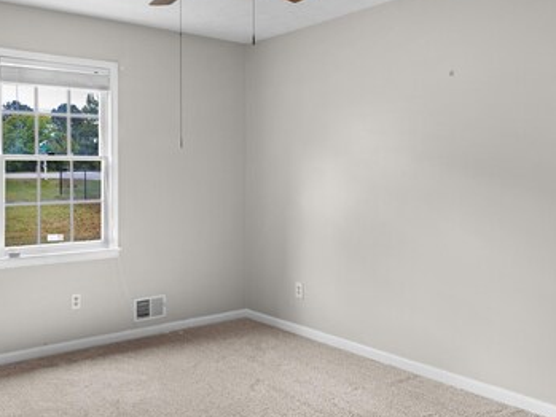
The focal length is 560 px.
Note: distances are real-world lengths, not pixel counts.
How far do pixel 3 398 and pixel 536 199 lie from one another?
3328mm

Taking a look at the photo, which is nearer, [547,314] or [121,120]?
[547,314]

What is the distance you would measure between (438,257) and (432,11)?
1.61m

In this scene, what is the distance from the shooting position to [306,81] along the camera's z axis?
4.59 metres

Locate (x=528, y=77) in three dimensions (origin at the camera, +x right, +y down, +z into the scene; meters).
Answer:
(1.43, -0.75, 3.12)

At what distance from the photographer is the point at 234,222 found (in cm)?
524

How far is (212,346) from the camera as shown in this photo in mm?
4456

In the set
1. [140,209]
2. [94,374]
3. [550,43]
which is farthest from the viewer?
[140,209]

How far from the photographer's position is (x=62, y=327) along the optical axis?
14.3 ft

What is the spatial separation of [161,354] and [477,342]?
226cm

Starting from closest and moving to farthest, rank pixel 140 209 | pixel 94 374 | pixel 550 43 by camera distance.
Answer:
pixel 550 43 < pixel 94 374 < pixel 140 209

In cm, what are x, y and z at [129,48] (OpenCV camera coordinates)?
(-120, -130, 453)

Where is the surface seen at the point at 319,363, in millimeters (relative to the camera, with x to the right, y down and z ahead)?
(297, 1097, 4045)

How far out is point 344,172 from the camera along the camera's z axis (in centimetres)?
431

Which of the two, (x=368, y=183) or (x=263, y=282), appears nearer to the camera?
(x=368, y=183)

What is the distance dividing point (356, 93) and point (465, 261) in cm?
150

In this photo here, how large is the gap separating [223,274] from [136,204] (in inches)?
42.4

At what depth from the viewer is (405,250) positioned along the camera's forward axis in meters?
3.88

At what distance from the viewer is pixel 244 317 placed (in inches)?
208

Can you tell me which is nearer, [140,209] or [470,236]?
[470,236]

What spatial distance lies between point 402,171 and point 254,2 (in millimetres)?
1563

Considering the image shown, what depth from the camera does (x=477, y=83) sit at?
3375 millimetres

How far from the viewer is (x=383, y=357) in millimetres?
4046
